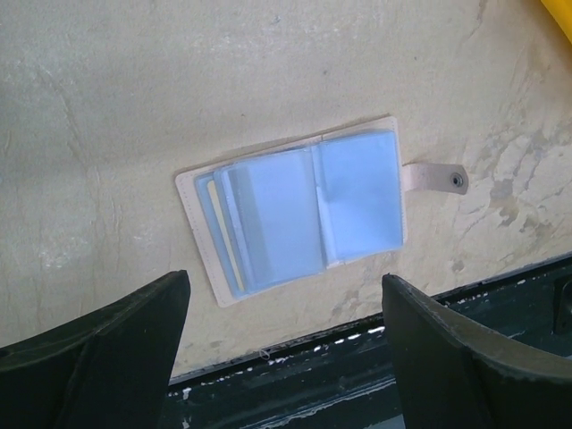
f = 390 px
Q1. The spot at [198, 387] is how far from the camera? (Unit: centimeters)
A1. 30.6 centimeters

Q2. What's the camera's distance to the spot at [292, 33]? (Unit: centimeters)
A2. 23.9 centimeters

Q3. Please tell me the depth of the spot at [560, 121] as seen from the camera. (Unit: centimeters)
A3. 31.9 centimeters

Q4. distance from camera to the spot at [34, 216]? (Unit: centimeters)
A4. 23.6 centimeters

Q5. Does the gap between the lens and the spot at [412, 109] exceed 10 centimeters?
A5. Yes

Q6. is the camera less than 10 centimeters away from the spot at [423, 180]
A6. No

